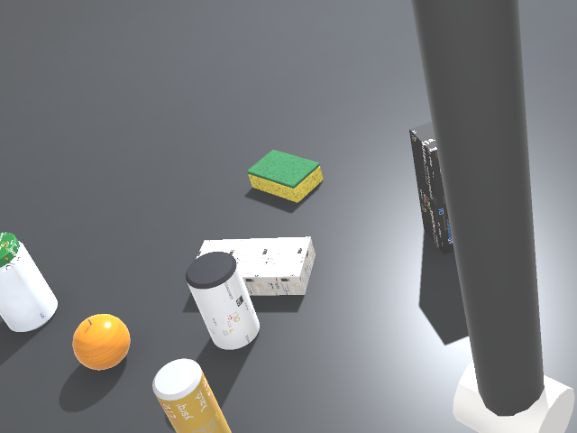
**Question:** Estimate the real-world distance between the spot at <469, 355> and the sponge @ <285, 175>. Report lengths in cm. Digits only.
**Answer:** 45.0

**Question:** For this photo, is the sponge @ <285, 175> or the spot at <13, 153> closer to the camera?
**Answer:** sponge @ <285, 175>

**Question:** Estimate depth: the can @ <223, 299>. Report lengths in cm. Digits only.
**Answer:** 85.3

